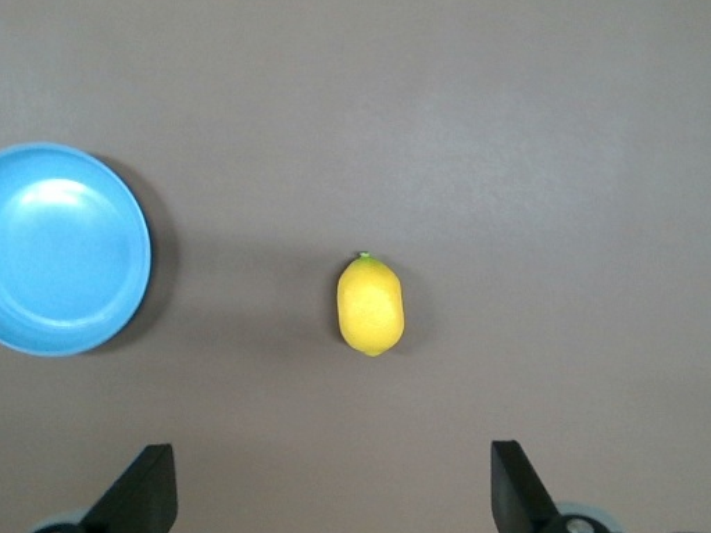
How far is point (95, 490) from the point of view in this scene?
1.824ft

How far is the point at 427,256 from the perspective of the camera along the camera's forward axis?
0.513 metres

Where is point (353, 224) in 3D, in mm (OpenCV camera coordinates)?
(-2, -41, 513)

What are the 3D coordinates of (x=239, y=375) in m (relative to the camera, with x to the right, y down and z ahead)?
(-0.114, 0.107, 0.535)

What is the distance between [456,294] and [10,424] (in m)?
0.466

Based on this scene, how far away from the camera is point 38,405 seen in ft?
1.799

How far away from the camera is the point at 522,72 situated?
49.1 centimetres

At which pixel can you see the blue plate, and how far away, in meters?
(45, 250), 0.520 meters

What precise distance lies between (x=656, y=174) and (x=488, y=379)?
252 millimetres

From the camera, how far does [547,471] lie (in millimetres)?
531

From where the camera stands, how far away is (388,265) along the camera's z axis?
1.693 ft

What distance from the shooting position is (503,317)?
0.516 meters

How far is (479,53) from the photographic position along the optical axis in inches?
19.32

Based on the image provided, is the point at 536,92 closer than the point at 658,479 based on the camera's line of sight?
Yes

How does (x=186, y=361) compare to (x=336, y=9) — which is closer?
(x=336, y=9)

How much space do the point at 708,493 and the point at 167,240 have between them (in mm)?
589

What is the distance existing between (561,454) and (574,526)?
473 millimetres
